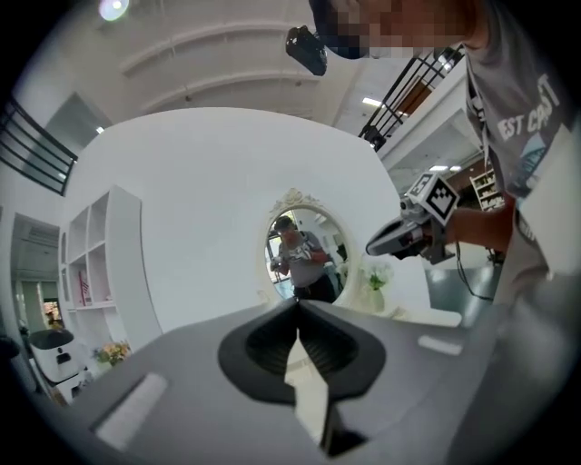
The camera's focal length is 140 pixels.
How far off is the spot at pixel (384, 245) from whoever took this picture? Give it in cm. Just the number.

22.5

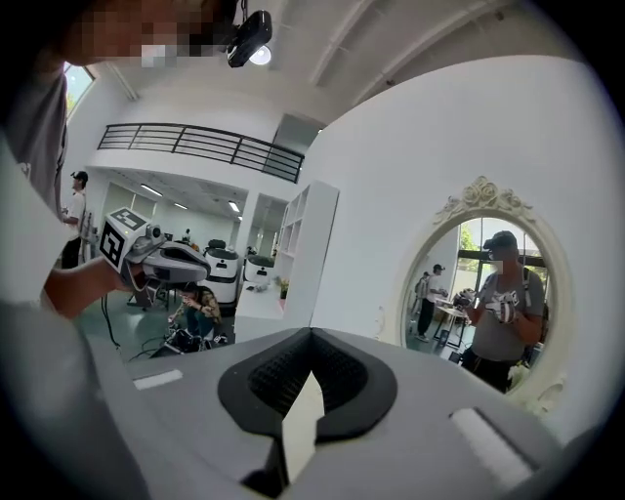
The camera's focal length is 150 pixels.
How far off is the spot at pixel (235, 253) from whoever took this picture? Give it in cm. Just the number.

242.4

